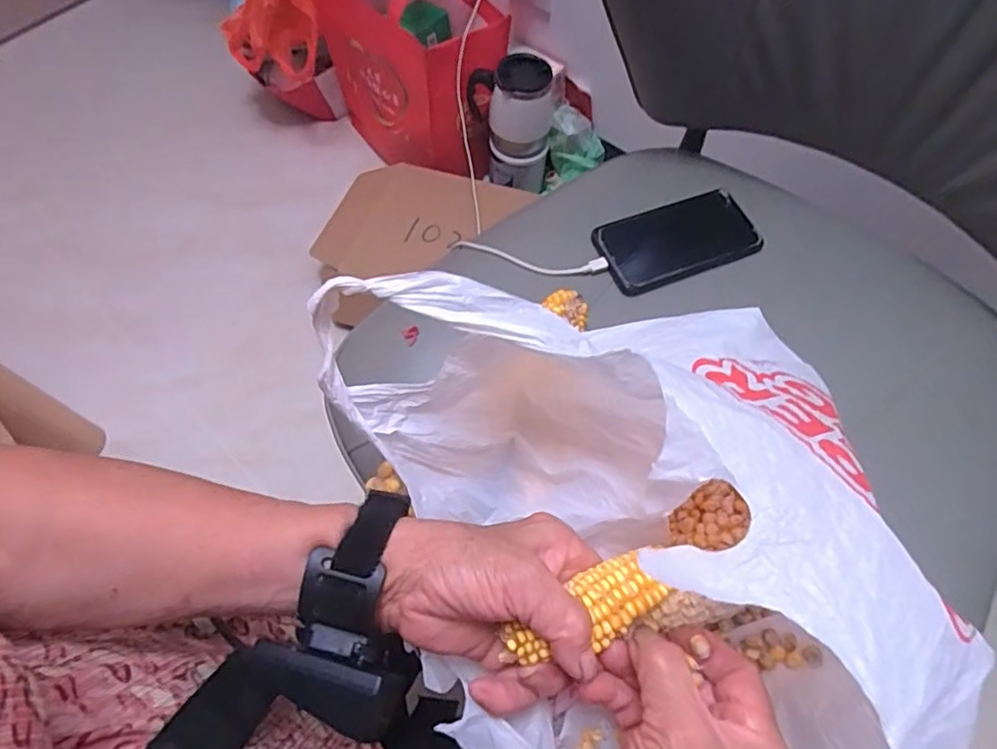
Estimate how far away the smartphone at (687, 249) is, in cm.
51.5
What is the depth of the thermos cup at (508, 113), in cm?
100.5
